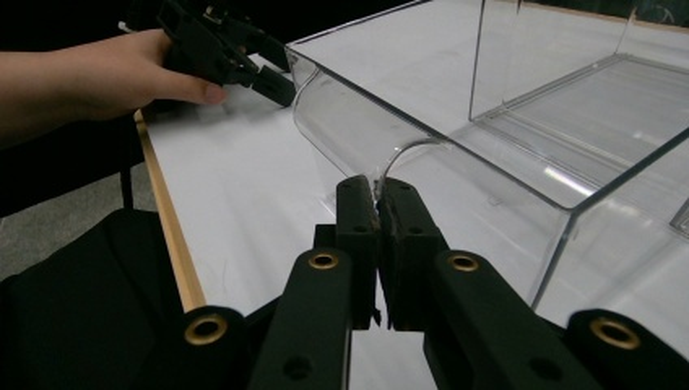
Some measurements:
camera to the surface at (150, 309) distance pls 247 mm
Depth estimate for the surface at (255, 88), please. 318 mm
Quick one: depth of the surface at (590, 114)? 268 mm
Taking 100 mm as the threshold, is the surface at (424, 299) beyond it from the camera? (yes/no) no
